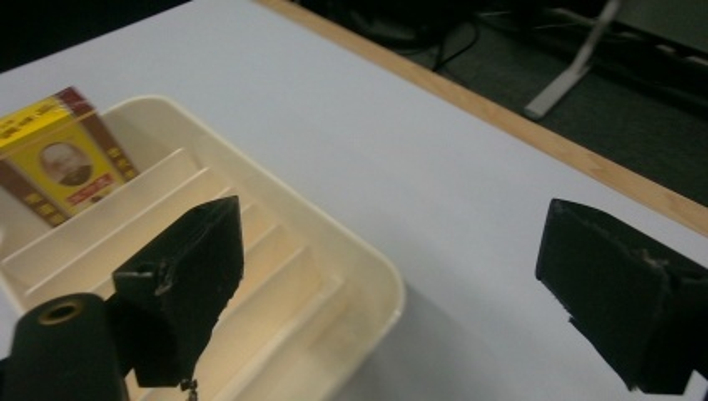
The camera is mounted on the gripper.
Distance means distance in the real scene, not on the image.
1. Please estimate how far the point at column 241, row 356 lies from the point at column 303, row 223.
87 millimetres
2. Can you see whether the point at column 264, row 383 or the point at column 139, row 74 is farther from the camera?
the point at column 139, row 74
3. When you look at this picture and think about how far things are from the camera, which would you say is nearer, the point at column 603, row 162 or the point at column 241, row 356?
the point at column 241, row 356
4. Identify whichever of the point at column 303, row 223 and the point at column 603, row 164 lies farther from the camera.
the point at column 603, row 164
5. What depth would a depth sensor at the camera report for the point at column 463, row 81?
1474 millimetres
